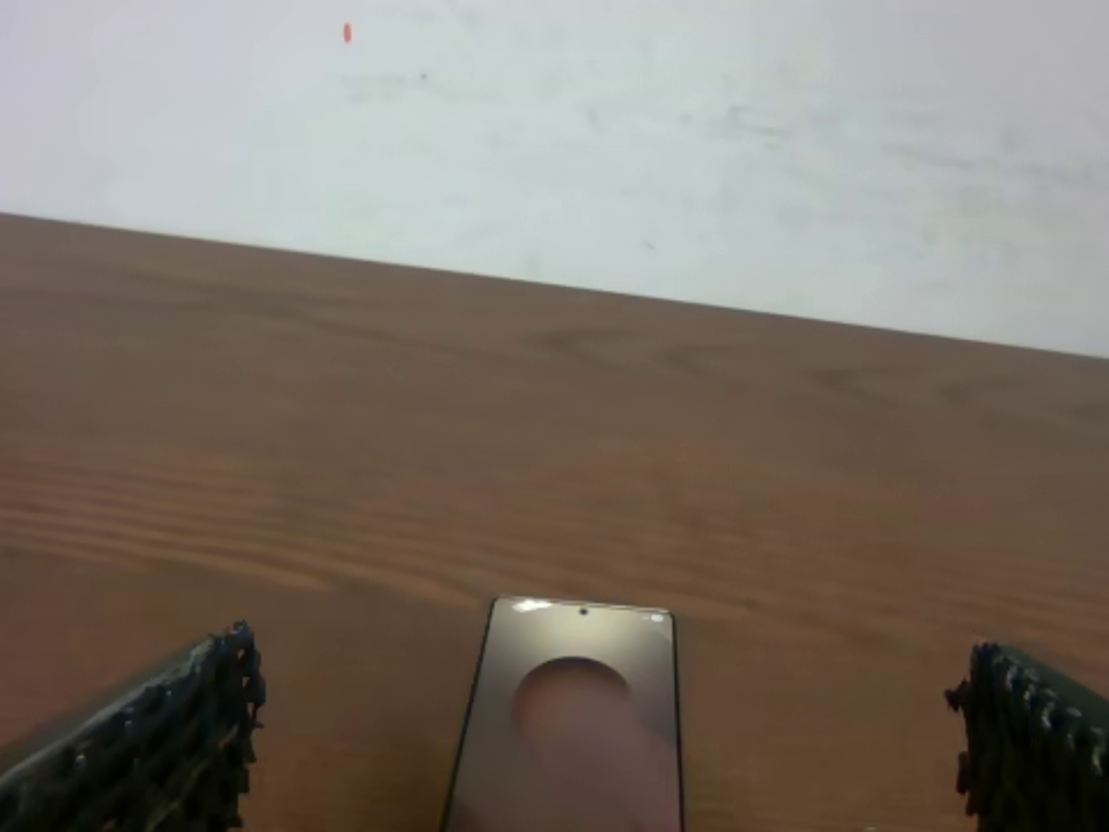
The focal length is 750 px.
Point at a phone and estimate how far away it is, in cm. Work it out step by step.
Location: (567, 766)
Edges: (467, 714), (678, 714)
Size in the image = 678 - 467 = 211 px
Actual size ~ 7.8 cm
Depth = focal length * actual size / size in the image = 750 * 7.8 / 211 = 27.7 cm
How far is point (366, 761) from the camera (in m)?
0.25
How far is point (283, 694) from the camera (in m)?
0.27
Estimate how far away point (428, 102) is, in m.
0.55
